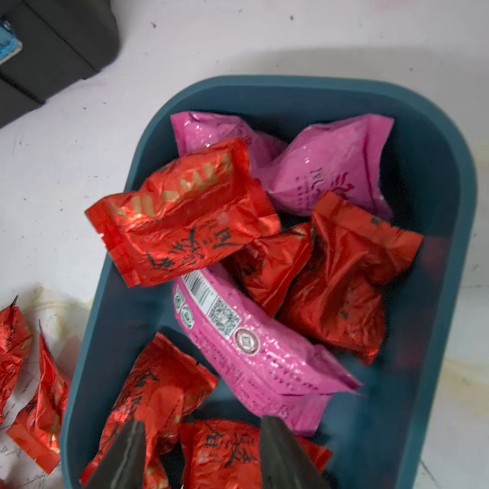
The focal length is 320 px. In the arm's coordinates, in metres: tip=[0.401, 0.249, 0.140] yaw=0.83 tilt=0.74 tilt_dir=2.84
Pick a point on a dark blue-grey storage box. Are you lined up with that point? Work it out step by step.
Dark blue-grey storage box: pixel (373, 426)
Spot straight below the gripper: (254, 388)
Error right in the image: about 0.057 m
Error up in the image: about -0.017 m
Image right, in the arm's axes = (cos(yaw), sin(yaw)) = (cos(0.83), sin(0.83)) = (0.675, 0.738)
Image up, in the arm's axes = (-sin(yaw), cos(yaw)) = (-0.738, 0.675)
Move = error right * image right + error up * image up = 0.057 * (0.675, 0.738) + (-0.017) * (-0.738, 0.675) = (0.051, 0.031) m
New position = tip + move = (0.401, 0.249) + (0.051, 0.031) = (0.452, 0.280) m
Distance to move = sqrt(0.051^2 + 0.031^2) = 0.060 m
Lined up (within 0.02 m)? 0.060 >= 0.02, so no
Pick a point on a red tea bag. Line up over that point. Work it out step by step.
Red tea bag: pixel (220, 444)
Spot straight below the gripper: (254, 388)
Error right in the image: about -0.025 m
Error up in the image: about -0.034 m
Image right, in the arm's axes = (cos(yaw), sin(yaw)) = (cos(0.83), sin(0.83)) = (0.675, 0.738)
Image up, in the arm's axes = (-sin(yaw), cos(yaw)) = (-0.738, 0.675)
Move = error right * image right + error up * image up = -0.025 * (0.675, 0.738) + (-0.034) * (-0.738, 0.675) = (0.008, -0.041) m
New position = tip + move = (0.401, 0.249) + (0.008, -0.041) = (0.409, 0.208) m
Distance to move = sqrt(0.008^2 + (-0.041)^2) = 0.042 m
Lined up to begin with (within 0.02 m)? 0.042 >= 0.02, so no
